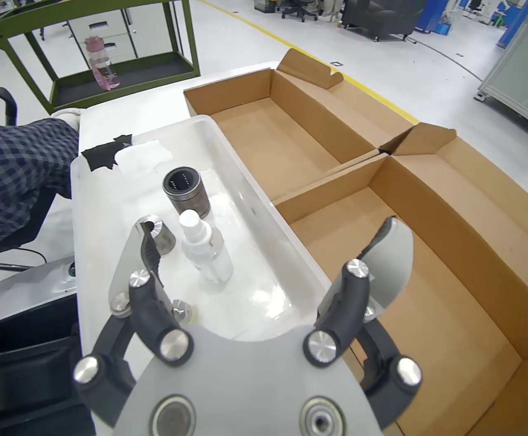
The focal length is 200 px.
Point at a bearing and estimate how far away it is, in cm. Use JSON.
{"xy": [184, 193], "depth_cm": 25.0}
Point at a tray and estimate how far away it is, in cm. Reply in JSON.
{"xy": [222, 148], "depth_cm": 27.3}
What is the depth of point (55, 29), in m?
2.669
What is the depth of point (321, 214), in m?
0.306
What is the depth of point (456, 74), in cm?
192.4
